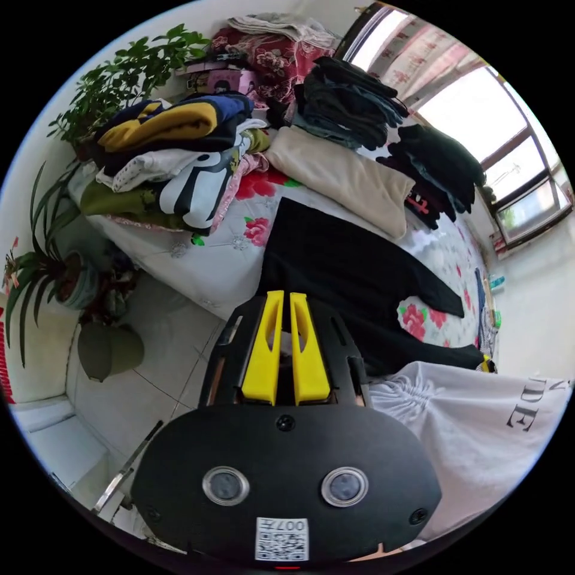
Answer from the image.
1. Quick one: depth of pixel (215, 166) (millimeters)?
188 mm
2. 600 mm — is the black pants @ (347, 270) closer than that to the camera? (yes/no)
yes
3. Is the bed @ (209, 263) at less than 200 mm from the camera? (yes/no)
no
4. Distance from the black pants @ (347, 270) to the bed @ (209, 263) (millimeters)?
271 mm
